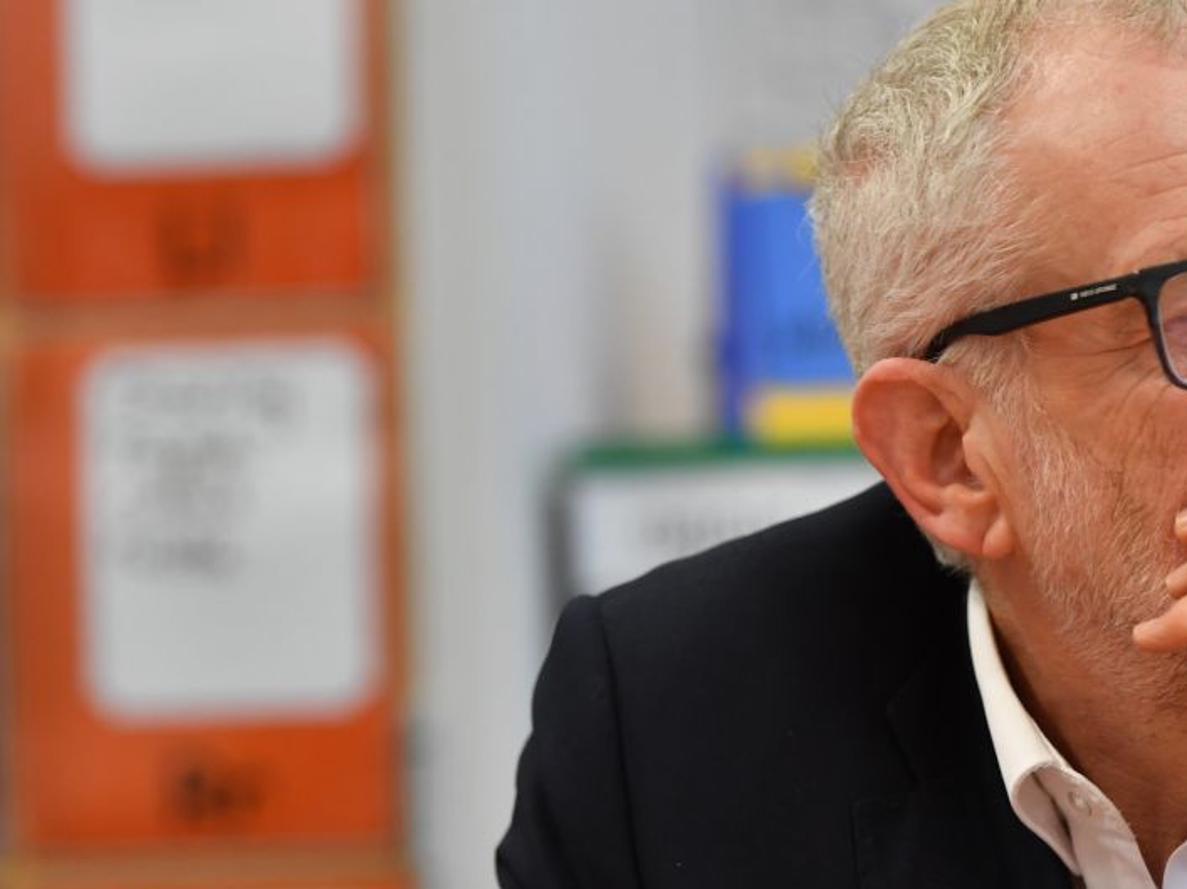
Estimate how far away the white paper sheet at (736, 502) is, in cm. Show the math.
Opposite edges: (563, 575), (865, 462)
Physical size ≈ 40.0 cm
Size in pixels = √((865 - 563)² + (575 - 462)²) = 322 px
Focal length ≈ 4340 px
Depth = focal length × physical size / size in pixels = 4340 × 40.0 / 322 = 539.1 cm
